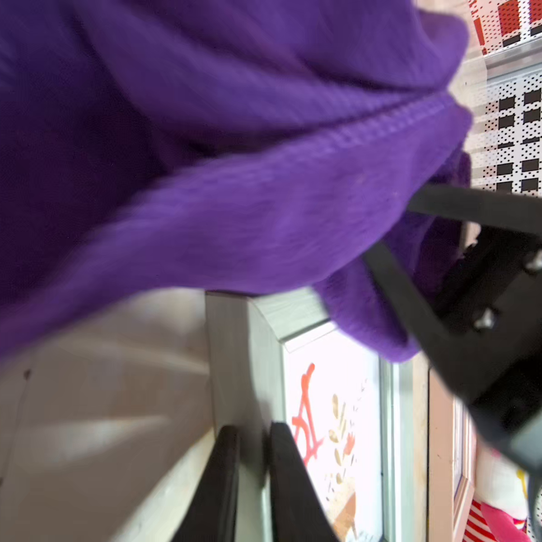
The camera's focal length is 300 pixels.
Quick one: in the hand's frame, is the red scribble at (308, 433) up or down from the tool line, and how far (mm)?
Down by 36mm
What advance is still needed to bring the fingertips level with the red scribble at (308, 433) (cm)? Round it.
Around 3cm
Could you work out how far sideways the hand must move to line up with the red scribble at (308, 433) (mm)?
Right by 27mm
